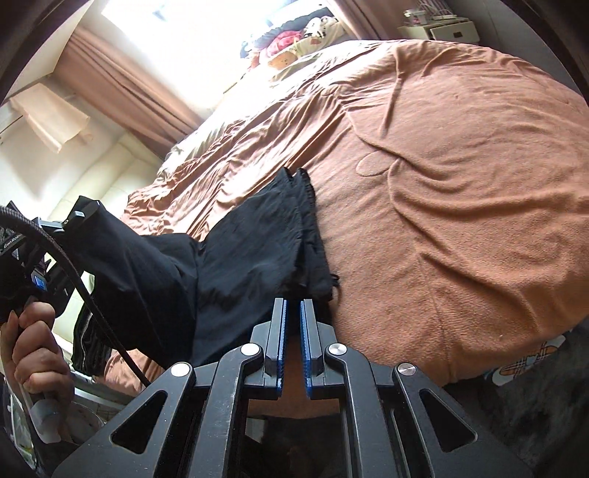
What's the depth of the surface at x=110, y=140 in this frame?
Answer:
1.168 m
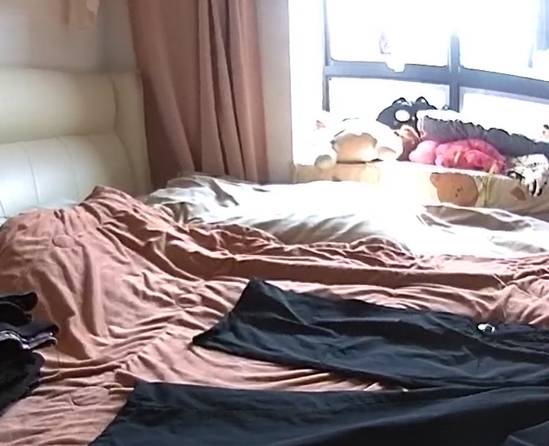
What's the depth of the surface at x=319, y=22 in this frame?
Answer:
2.573 m
